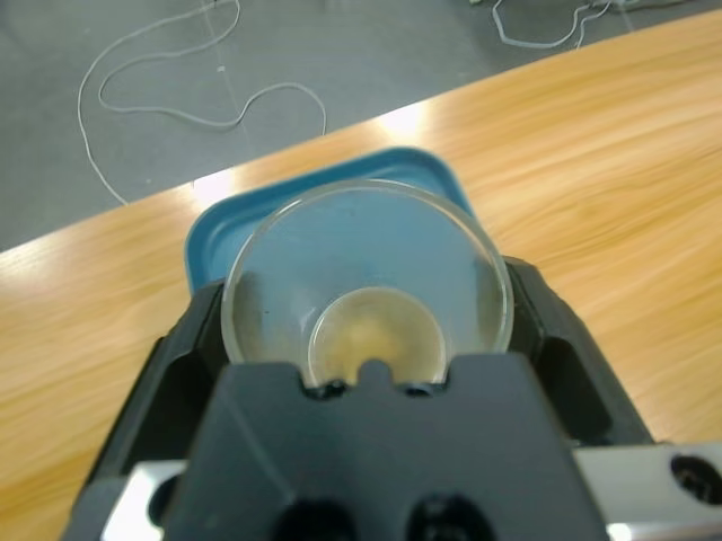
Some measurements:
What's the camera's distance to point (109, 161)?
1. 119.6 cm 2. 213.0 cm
1.
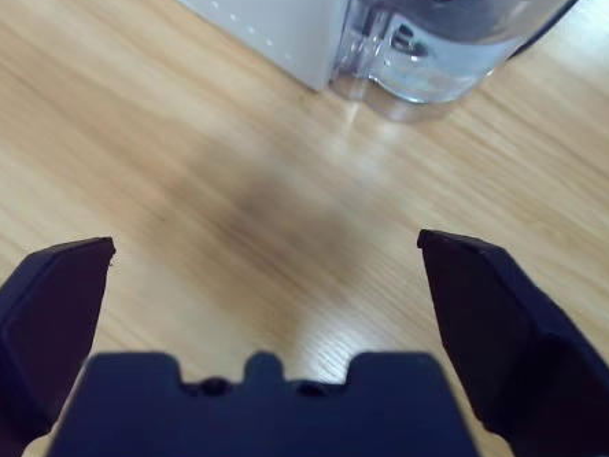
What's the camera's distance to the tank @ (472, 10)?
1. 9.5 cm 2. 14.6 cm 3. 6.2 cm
2.
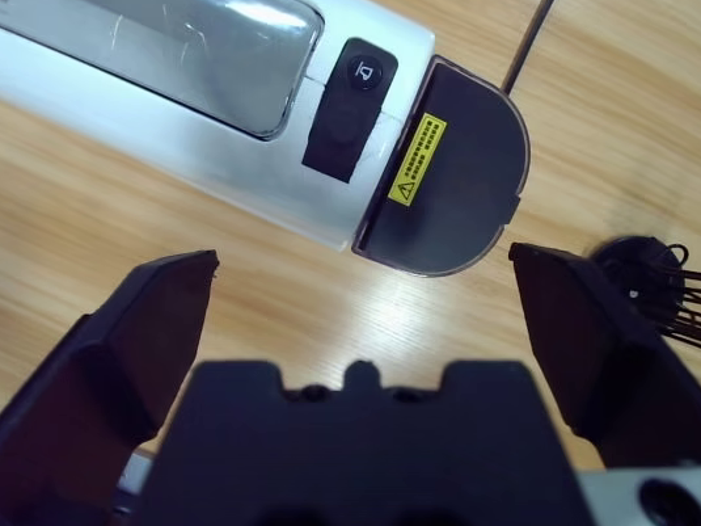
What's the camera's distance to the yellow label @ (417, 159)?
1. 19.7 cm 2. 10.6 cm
1.
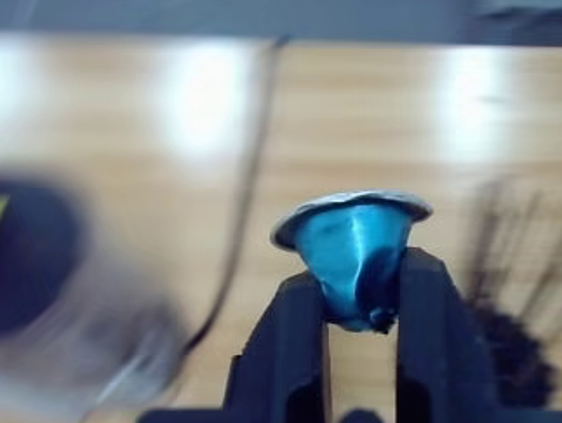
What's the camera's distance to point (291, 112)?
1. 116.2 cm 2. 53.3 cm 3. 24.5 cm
2.
